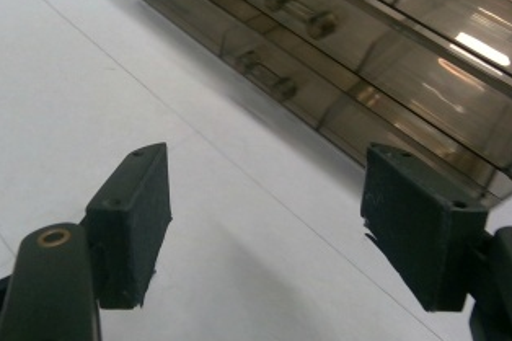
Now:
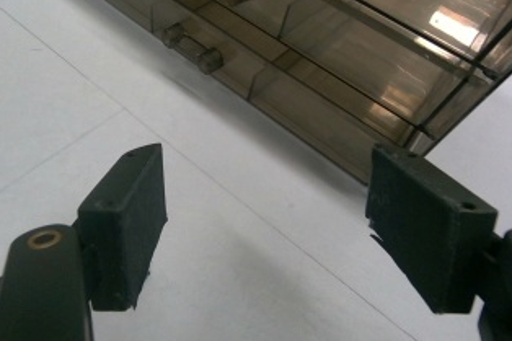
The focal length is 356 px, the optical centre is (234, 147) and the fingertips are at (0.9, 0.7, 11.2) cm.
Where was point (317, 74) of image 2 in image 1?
[393, 108]
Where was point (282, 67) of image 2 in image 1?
[357, 100]
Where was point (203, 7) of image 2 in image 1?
[270, 32]
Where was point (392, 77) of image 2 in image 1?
[477, 117]
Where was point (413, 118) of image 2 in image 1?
[495, 158]
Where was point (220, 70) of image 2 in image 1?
[292, 100]
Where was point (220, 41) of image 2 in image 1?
[295, 71]
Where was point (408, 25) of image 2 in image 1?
[501, 67]
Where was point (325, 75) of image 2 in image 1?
[402, 110]
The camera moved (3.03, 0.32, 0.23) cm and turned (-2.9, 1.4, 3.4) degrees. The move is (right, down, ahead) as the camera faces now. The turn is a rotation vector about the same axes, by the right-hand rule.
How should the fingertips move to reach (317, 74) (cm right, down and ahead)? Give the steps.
Same point in image 1: (393, 108)
Lens distortion: small
Without the rotation = (393, 108) rotated by (2.9, -1.4, -3.4) degrees = (381, 81)
Shift in x = 381 - 317 = 64 px
Pixels from centre = 381 - 234 = 147 px
Depth = (focal length × move right - pixels from centre × move ahead) / shift = (356 × 3.03 - 147 × 0.23) / 64 = (1078.68 - 33.81) / 64 = 1044.87 / 64 = 16.3 cm
Right of the camera = (x - centre x) × depth / focal length = (317 - 234) × 16.3 / 356 = 3.8 cm
Down from the camera = (y - centre y) × depth / focal length = (74 - 147) × 16.3 / 356 = -3.3 cm
Offset = (right, down, depth) - fingertips = (3.8, -3.3, 16.3) - (0.9, 0.7, 11.2) = (2.9, -4.0, 5.1) cm
Would the fingertips close on that exact spot? no
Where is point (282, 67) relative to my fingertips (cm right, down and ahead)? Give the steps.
Same point in image 1: (357, 100)
Lens distortion: small
Without the rotation = (357, 100) rotated by (2.9, -1.4, -3.4) degrees = (345, 75)
Shift in x = 345 - 282 = 63 px
Pixels from centre = 345 - 234 = 111 px
Depth = (focal length × move right - pixels from centre × move ahead) / shift = (356 × 3.03 - 111 × 0.23) / 63 = (1078.68 - 25.53) / 63 = 1053.15 / 63 = 16.7 cm
Right of the camera = (x - centre x) × depth / focal length = (282 - 234) × 16.7 / 356 = 2.3 cm
Down from the camera = (y - centre y) × depth / focal length = (67 - 147) × 16.7 / 356 = -3.8 cm
Offset = (right, down, depth) - fingertips = (2.3, -3.8, 16.7) - (0.9, 0.7, 11.2) = (1.4, -4.5, 5.5) cm
Would the fingertips close on that exact spot? no
